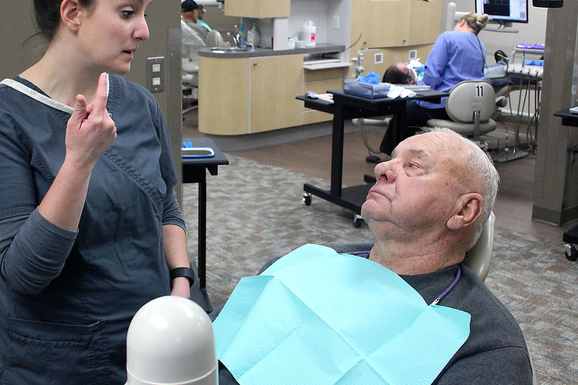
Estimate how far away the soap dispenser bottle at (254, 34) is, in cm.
639.1
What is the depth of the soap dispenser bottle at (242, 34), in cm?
643.8
